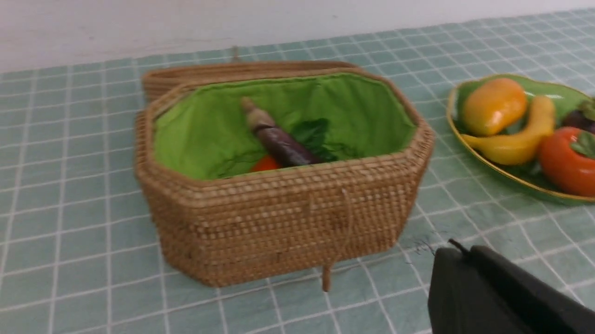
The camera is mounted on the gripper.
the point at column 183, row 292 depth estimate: 400mm
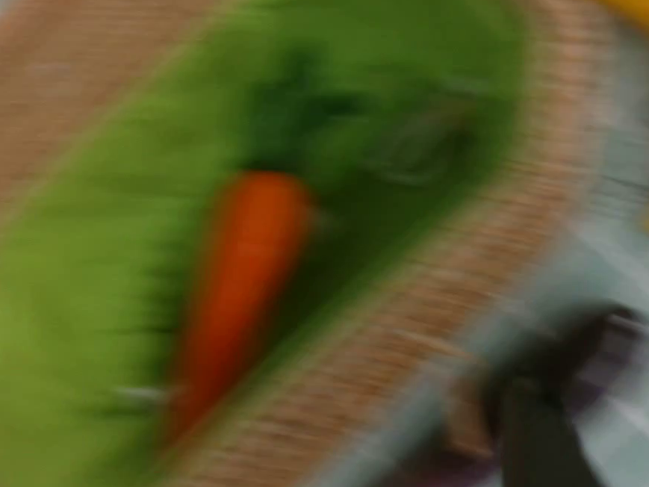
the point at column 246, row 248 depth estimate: 301mm
